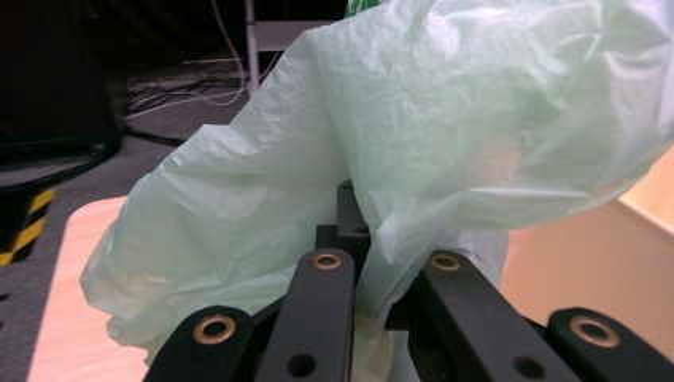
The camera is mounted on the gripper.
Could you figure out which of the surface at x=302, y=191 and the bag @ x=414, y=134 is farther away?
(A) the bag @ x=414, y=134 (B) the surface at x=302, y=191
B
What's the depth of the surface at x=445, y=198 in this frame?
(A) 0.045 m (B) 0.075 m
B
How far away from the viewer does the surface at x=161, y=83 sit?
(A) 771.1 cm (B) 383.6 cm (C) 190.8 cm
C
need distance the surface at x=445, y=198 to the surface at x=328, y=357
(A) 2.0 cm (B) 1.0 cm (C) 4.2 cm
C
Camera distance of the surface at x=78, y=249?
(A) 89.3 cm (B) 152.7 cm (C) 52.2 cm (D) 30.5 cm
D
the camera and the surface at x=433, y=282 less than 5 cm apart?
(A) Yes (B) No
B
